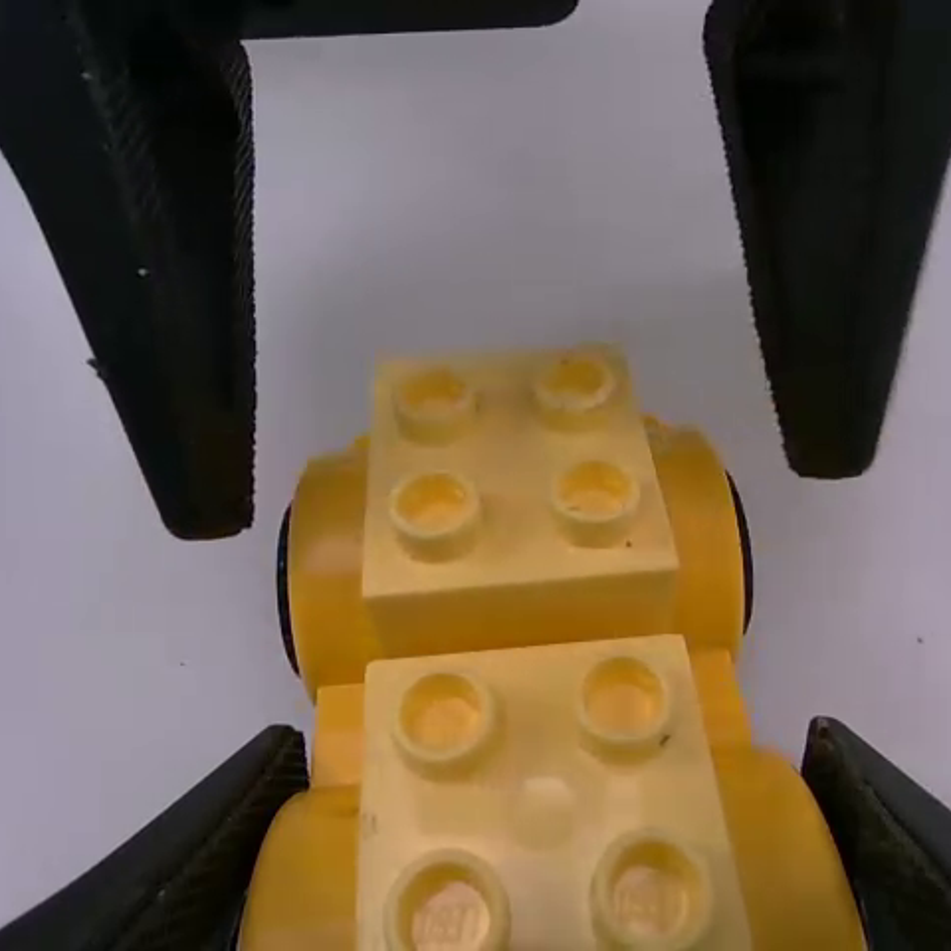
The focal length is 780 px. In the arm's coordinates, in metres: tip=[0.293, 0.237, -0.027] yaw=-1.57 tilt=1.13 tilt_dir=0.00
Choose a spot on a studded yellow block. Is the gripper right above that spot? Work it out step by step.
Studded yellow block: pixel (516, 516)
Going straight down, the gripper lands at: (552, 769)
Gap right in the image ≈ -0.003 m
Gap up in the image ≈ 0.017 m
Image right, in the arm's axes = (cos(yaw), sin(yaw)) = (cos(-1.57), sin(-1.57)) = (0.001, -1.000)
Image up, in the arm's axes = (-sin(yaw), cos(yaw)) = (1.000, 0.001)
Move = gap right * image right + gap up * image up = -0.003 * (0.001, -1.000) + 0.017 * (1.000, 0.001) = (0.017, 0.003) m
New position = tip + move = (0.293, 0.237) + (0.017, 0.003) = (0.310, 0.240) m
Length of the move = sqrt(0.017^2 + 0.003^2) = 0.017 m
Lined up (within 0.02 m)? 0.017 < 0.02, so yes
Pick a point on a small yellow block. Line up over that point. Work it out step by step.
Small yellow block: pixel (541, 813)
Going straight down, the gripper lands at: (552, 769)
Gap right in the image ≈ -0.001 m
Gap up in the image ≈ -0.012 m
Image right, in the arm's axes = (cos(yaw), sin(yaw)) = (cos(-1.57), sin(-1.57)) = (0.001, -1.000)
Image up, in the arm's axes = (-sin(yaw), cos(yaw)) = (1.000, 0.001)
Move = gap right * image right + gap up * image up = -0.001 * (0.001, -1.000) + (-0.012) * (1.000, 0.001) = (-0.012, 0.001) m
New position = tip + move = (0.293, 0.237) + (-0.012, 0.001) = (0.281, 0.238) m
Length of the move = sqrt((-0.012)^2 + 0.001^2) = 0.012 m
Lined up already (within 0.02 m)? 0.012 < 0.02, so yes
